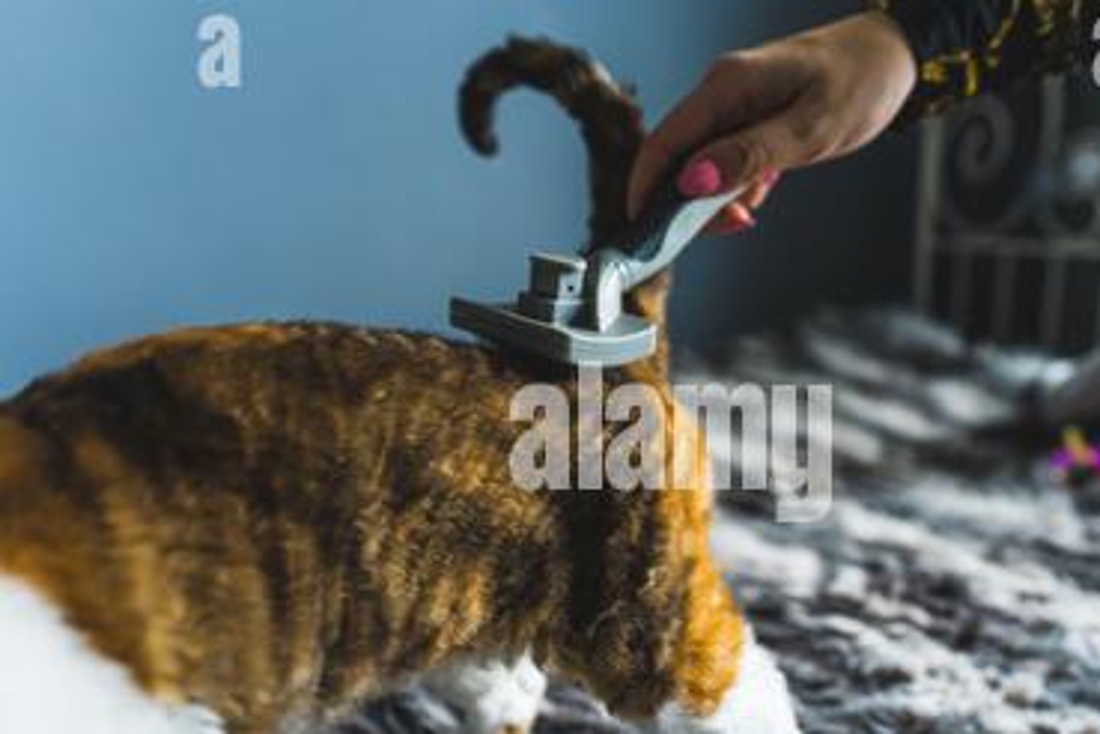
what depth is the grooming brush at pixel (594, 290) at 28.9 inches
